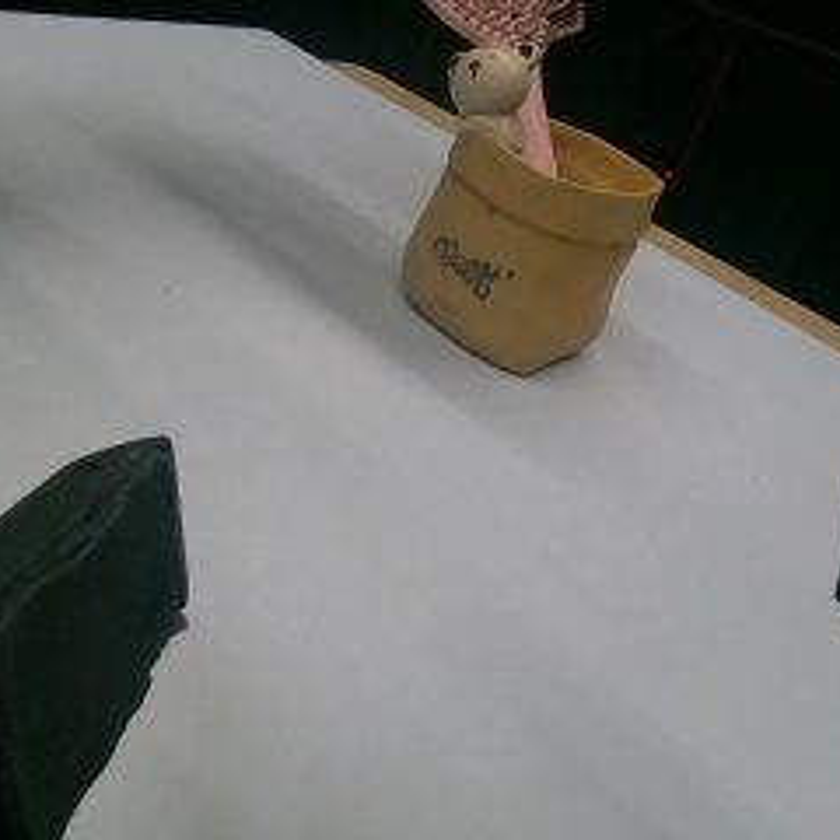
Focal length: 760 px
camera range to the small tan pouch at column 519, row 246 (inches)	10.5
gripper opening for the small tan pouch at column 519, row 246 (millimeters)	75
